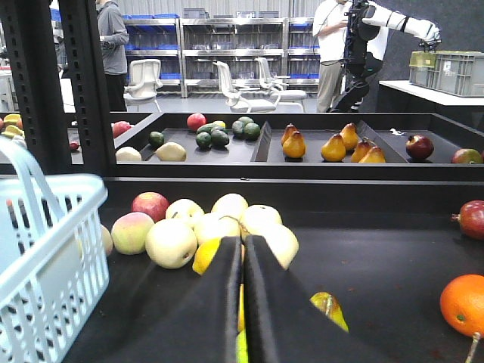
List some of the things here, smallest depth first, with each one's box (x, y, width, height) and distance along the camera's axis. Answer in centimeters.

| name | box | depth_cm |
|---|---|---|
| white plastic basket | [0, 136, 109, 227] | 39.0 |
| orange fruit | [440, 275, 44, 62] | 47.4 |
| red apple | [132, 192, 38, 30] | 75.5 |
| yellow pear | [358, 146, 28, 17] | 102.0 |
| yellow pear | [351, 138, 23, 25] | 108.1 |
| red apple | [406, 135, 28, 25] | 115.9 |
| yellow pear | [321, 134, 25, 28] | 117.0 |
| yellow pear | [283, 131, 23, 27] | 119.7 |
| yellow pear | [340, 123, 19, 28] | 127.2 |
| yellow pear | [281, 123, 18, 22] | 127.5 |
| red apple | [113, 121, 19, 17] | 142.0 |
| red apple | [187, 113, 20, 19] | 155.9 |
| gray plastic crate | [410, 51, 74, 47] | 209.1 |

